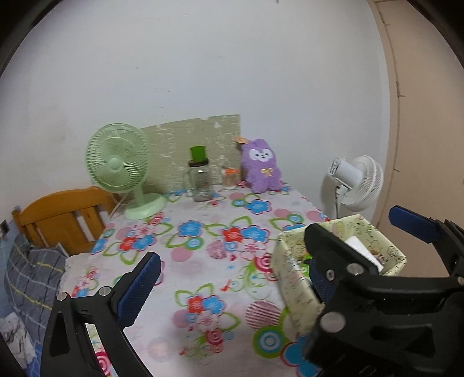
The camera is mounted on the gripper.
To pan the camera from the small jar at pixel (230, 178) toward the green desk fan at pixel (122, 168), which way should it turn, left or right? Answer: Left
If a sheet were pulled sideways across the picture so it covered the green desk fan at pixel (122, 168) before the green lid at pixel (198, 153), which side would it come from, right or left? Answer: Left
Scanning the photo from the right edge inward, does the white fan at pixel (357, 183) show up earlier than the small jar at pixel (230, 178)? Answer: Yes
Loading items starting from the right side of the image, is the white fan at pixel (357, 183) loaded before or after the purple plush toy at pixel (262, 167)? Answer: Before
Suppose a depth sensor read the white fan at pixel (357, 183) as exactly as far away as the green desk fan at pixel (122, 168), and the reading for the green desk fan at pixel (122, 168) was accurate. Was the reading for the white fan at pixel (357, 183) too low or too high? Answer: Too low
